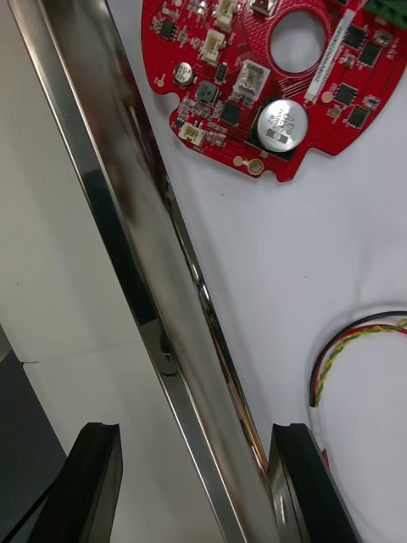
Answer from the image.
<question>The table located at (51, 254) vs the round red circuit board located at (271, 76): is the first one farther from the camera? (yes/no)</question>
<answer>Yes.</answer>
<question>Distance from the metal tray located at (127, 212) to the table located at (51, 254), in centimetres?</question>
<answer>6.9 cm.</answer>
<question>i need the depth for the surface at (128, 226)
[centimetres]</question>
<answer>12.1 cm.</answer>
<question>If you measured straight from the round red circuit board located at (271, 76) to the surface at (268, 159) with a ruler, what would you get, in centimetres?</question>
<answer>2.7 cm.</answer>
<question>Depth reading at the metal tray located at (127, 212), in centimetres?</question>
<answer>12.2 cm.</answer>
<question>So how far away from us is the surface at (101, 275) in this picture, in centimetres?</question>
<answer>16.5 cm.</answer>
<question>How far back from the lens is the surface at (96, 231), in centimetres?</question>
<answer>15.9 cm.</answer>
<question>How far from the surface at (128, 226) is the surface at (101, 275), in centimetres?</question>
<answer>5.3 cm.</answer>
